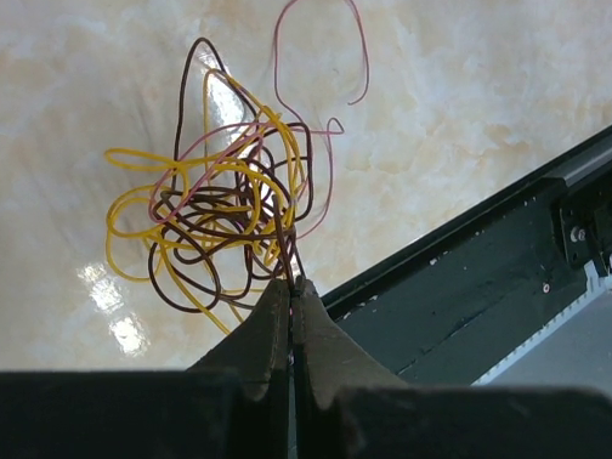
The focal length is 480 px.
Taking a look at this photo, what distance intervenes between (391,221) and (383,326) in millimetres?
72

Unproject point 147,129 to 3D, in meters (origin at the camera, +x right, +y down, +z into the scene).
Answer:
(-0.078, -0.049, 0.231)

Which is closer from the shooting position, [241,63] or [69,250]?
[69,250]

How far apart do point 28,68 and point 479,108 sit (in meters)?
0.279

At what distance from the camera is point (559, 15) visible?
0.362m

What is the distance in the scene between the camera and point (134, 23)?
0.219 metres

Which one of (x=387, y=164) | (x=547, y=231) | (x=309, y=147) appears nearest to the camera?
(x=309, y=147)

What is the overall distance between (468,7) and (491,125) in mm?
82

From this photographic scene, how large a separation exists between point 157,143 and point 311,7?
0.115m

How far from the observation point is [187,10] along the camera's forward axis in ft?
0.755

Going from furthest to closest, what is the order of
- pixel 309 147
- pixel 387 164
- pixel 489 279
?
1. pixel 489 279
2. pixel 387 164
3. pixel 309 147

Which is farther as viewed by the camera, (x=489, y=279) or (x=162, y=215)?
(x=489, y=279)

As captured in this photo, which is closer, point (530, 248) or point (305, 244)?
point (305, 244)

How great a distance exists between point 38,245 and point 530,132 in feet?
1.130

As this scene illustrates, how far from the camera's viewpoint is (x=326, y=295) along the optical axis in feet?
0.989

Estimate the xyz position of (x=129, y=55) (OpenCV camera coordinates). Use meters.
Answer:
(-0.084, -0.082, 0.221)

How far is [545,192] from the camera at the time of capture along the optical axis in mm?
389

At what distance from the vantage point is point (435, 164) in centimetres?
32.7

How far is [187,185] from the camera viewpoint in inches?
8.94

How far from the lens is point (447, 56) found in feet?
1.035

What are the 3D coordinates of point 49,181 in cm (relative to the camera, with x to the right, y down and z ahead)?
(-11.8, -2.2, 21.3)

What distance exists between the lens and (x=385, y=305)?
1.065ft

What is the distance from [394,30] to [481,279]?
193 mm
